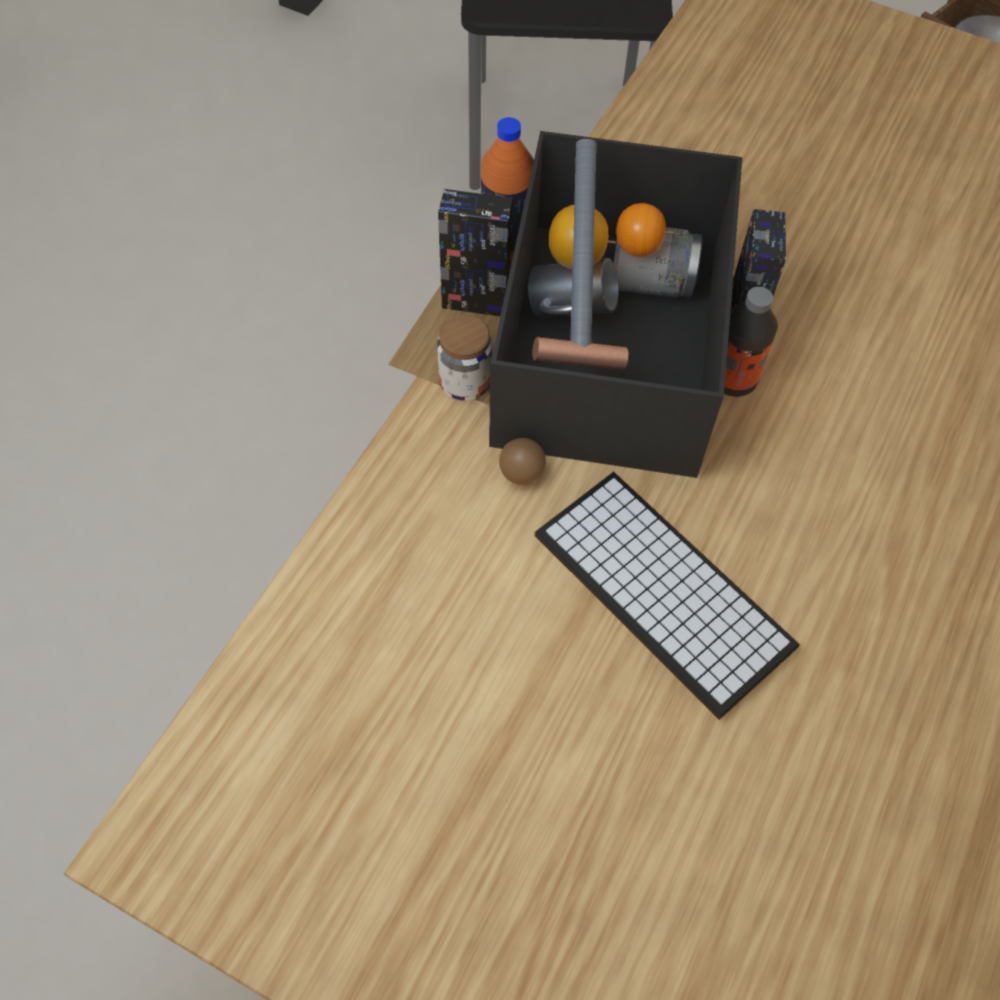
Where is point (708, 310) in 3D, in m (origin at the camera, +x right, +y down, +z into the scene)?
(0.281, -0.255, 1.510)

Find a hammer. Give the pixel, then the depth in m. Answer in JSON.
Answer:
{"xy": [582, 279], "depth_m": 1.325}

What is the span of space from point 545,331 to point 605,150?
24.3 cm

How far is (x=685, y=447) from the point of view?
132.6 cm

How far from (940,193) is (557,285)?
0.63 m

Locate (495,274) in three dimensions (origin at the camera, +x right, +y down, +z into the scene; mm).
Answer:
(-6, -288, 1431)

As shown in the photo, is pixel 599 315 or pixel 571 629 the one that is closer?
pixel 571 629

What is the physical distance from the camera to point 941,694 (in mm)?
1241

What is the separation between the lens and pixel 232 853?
114.0 cm

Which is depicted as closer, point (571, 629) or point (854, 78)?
point (571, 629)

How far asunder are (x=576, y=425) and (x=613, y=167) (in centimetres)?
37.9

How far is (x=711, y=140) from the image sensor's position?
1.68 metres

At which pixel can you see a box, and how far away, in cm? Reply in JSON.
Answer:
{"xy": [474, 251], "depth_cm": 140.1}

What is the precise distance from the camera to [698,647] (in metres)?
1.25

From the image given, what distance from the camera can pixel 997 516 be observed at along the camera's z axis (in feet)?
4.46

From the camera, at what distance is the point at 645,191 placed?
149.2 cm

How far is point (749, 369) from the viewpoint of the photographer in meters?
1.39

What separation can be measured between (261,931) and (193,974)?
2.664ft

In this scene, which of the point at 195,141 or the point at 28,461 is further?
the point at 195,141
